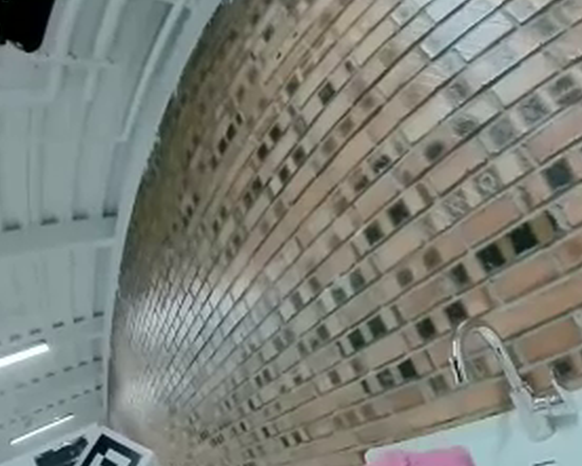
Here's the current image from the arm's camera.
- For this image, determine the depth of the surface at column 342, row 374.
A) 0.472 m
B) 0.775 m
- B
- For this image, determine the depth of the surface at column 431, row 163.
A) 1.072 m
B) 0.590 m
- B
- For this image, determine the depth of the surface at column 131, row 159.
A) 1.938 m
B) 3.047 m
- A
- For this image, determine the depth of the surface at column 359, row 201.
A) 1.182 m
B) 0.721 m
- B
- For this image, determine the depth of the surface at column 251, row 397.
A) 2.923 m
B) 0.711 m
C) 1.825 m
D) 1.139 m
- D
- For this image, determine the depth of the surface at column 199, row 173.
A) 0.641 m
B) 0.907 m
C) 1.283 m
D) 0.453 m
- C
